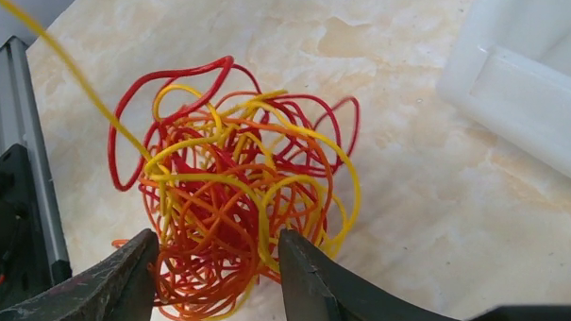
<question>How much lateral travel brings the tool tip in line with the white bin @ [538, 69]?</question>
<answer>right by 4 inches</answer>
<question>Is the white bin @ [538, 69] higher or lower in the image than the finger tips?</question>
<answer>higher</answer>
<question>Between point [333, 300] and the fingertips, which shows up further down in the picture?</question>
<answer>point [333, 300]</answer>
